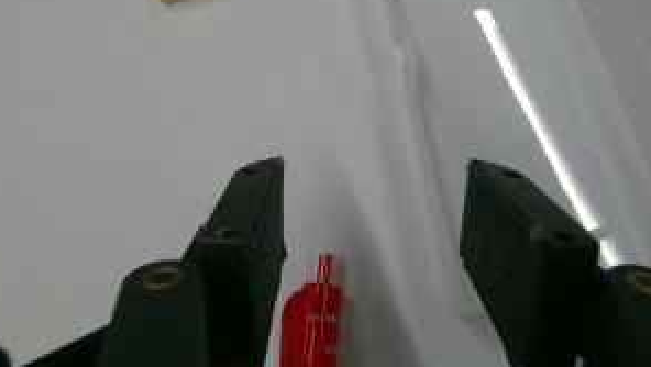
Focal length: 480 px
- How far is the red pen at [311, 343] away from point [320, 308] in cm?
- 0.9cm
- what depth is the red pen at [311, 343] at
[cm]
- 12.9cm
- In three-dimensional space, how far apart are point [240, 308] and point [454, 25] in cm?
- 13.5cm
- What's the 3D distance point [619, 56] to point [546, 29] in cm?
- 2.5cm
